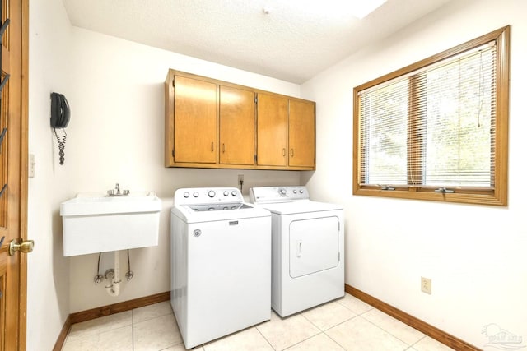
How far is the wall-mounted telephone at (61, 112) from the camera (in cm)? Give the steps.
Edges: (60, 93), (60, 129)
Physical span across the view ≈ 23.0 cm
Span in the image = 129 - 93 = 36 px
Focal length ≈ 230 px
Distance = focal length * physical span / span in the image = 230 * 23.0 / 36 = 146.9 cm
